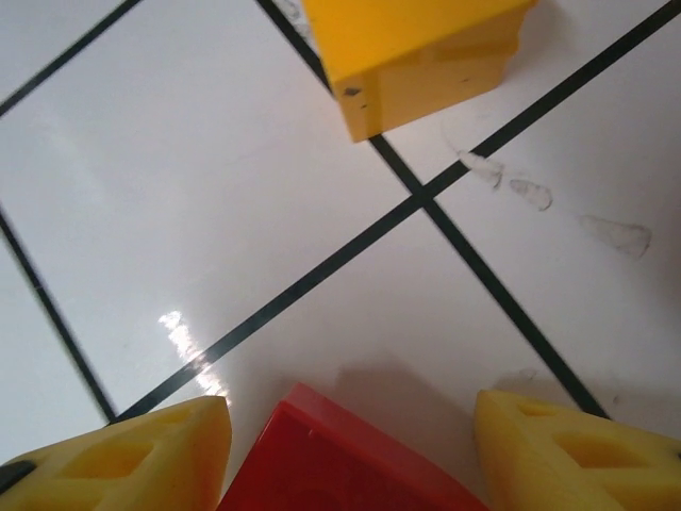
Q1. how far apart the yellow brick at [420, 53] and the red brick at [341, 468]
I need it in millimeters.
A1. approx. 81mm

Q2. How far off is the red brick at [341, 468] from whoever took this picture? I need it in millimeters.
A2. approx. 82mm

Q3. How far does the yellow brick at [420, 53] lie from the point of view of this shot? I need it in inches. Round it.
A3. approx. 3in

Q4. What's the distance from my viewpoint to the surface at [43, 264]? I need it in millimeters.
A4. approx. 120mm

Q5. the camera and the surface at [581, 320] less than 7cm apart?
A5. no

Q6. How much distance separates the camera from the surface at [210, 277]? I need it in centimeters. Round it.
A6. approx. 11cm

